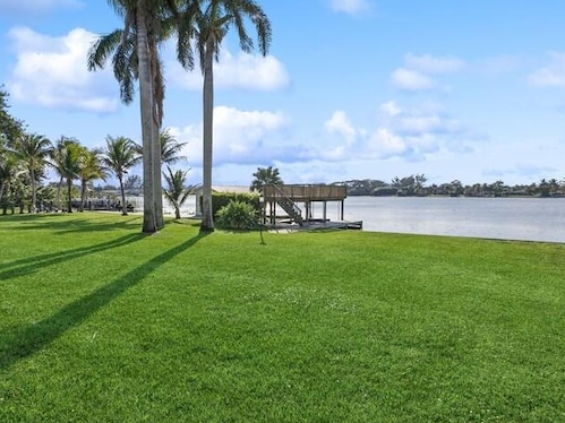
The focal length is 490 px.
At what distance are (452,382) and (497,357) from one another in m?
0.92

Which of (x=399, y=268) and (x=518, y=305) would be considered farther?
(x=399, y=268)

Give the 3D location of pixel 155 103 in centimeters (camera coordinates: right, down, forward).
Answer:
(-559, -477, 2143)

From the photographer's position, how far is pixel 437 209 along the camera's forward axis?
64.8 meters

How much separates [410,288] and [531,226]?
1102 inches

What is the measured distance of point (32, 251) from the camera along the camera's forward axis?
11104mm

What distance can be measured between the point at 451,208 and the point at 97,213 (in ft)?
161

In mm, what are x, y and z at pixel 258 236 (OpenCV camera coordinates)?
(-816, 870, 16749)

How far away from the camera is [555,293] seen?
8.27 m

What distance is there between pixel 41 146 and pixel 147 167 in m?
25.0

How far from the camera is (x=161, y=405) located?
3954mm

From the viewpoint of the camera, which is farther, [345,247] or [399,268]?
[345,247]

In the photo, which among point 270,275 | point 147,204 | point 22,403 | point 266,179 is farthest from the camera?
point 266,179

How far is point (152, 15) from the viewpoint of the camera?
59.6 ft

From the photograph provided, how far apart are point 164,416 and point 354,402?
5.06ft

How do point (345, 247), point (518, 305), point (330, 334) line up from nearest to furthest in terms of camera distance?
point (330, 334)
point (518, 305)
point (345, 247)

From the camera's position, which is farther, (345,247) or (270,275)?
(345,247)

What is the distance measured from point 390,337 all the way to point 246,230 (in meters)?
15.8

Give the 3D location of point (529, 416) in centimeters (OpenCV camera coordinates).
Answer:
(196, 163, 398)

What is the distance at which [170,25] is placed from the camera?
65.0ft

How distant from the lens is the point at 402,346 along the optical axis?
5355 millimetres

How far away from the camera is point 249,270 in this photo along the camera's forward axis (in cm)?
932

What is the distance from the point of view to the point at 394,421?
3832mm
